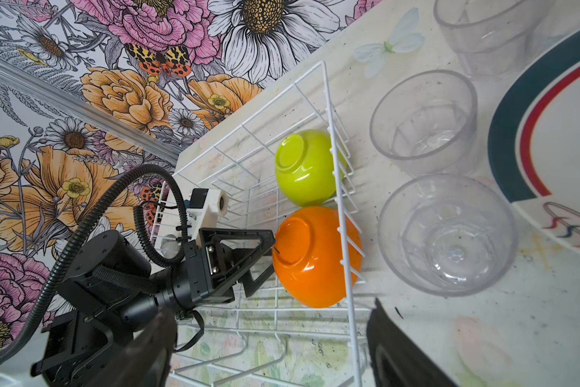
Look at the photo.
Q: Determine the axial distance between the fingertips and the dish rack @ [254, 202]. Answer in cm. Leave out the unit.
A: 35.6
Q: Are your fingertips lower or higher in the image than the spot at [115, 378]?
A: higher
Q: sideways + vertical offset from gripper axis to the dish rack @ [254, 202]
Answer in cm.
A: 2.7 left and 15.8 down
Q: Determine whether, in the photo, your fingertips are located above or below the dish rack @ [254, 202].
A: below
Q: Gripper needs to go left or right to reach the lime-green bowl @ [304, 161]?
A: right
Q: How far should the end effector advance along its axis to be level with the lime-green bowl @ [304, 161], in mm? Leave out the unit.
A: 228
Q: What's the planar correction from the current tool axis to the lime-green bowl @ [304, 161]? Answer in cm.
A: 4.7 right and 2.5 down
